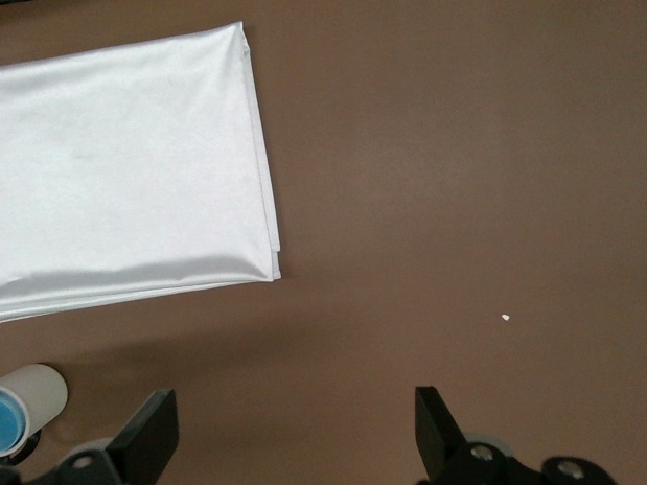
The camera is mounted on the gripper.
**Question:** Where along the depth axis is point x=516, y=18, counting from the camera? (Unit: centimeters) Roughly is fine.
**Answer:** 54

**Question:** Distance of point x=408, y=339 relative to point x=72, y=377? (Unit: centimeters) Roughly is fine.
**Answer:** 49

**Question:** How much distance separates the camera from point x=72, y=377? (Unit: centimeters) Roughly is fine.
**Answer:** 58

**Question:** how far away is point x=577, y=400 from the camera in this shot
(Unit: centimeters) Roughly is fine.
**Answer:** 56

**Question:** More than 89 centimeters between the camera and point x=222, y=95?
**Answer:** nope

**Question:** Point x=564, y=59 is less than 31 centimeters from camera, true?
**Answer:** nope

